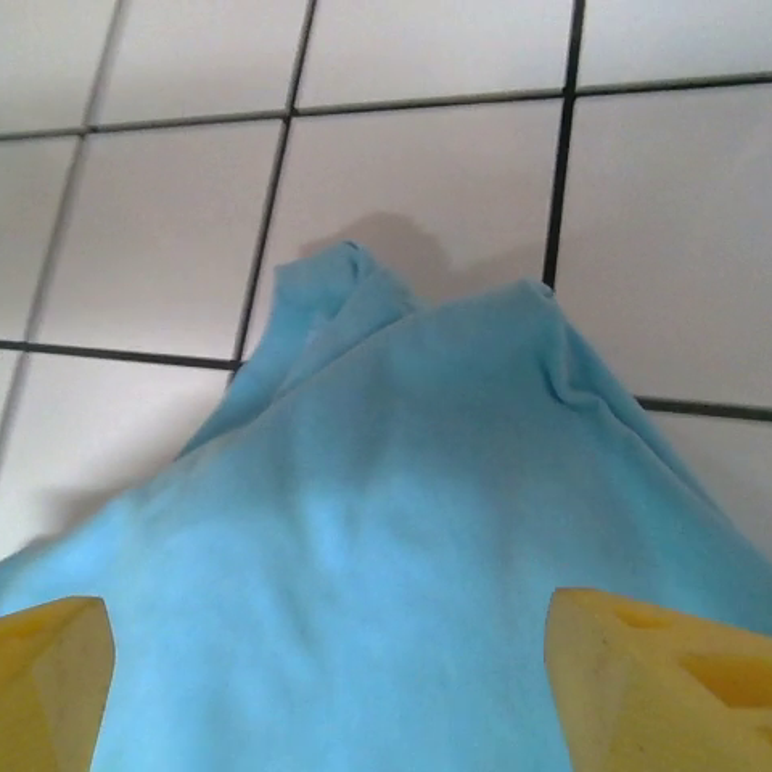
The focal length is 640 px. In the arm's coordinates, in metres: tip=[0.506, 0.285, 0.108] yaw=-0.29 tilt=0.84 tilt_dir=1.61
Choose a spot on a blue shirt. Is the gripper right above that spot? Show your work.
Blue shirt: pixel (409, 515)
Spot straight below the gripper: (429, 614)
Gap right in the image ~ -0.003 m
Gap up in the image ~ 0.025 m
Image right, in the arm's axes = (cos(yaw), sin(yaw)) = (cos(-0.29), sin(-0.29)) = (0.958, -0.286)
Image up, in the arm's axes = (-sin(yaw), cos(yaw)) = (0.286, 0.958)
Move = gap right * image right + gap up * image up = -0.003 * (0.958, -0.286) + 0.025 * (0.286, 0.958) = (0.004, 0.025) m
Target = tip + move = (0.506, 0.285) + (0.004, 0.025) = (0.510, 0.310) m
Distance to move = sqrt(0.004**2 + 0.025**2) = 0.025 m
Lined up (within 0.02 m)? 0.025 >= 0.02, so no
